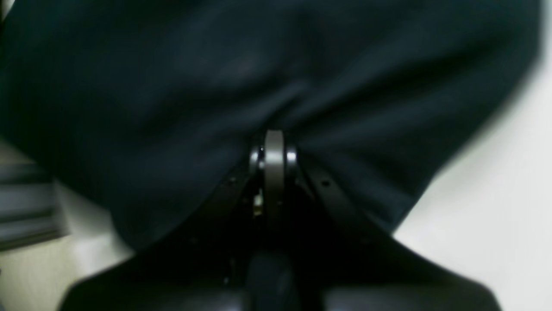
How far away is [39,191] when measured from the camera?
0.617 ft

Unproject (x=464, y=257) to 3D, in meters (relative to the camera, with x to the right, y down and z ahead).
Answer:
(0.117, 0.063, 0.146)

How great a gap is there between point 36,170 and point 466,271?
32.6cm

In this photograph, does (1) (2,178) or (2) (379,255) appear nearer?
(2) (379,255)

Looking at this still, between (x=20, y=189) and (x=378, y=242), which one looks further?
(x=20, y=189)

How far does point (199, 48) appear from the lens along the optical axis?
140 mm

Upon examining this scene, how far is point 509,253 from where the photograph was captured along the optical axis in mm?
143

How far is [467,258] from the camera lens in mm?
145

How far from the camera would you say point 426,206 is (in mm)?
151

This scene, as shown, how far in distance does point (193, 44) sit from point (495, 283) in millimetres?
235

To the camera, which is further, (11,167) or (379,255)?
(11,167)

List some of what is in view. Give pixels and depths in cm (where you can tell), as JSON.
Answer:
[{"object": "T-shirt", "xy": [172, 87]}, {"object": "blurred grey structure", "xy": [26, 202], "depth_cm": 17.8}]

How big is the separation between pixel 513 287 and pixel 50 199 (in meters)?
0.34

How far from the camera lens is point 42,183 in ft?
0.63

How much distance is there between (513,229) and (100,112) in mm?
274

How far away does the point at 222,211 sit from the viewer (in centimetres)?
7.0

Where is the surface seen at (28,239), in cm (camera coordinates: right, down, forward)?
(-19.0, 6.4, 17.7)

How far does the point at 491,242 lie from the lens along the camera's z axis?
5.65 inches
